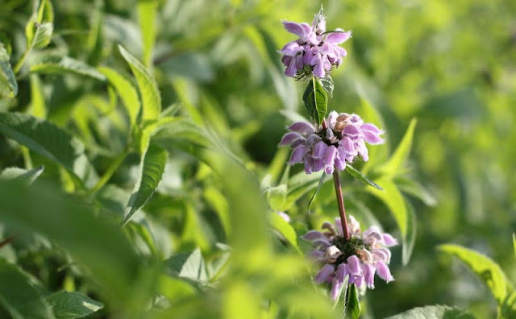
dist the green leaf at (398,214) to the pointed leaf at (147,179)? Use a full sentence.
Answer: The actual distance between the green leaf at (398,214) and the pointed leaf at (147,179) is close to 13.7 cm.
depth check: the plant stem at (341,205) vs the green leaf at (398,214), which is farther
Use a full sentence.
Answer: Looking at the plant stem at (341,205) and the green leaf at (398,214), the one further back is the green leaf.
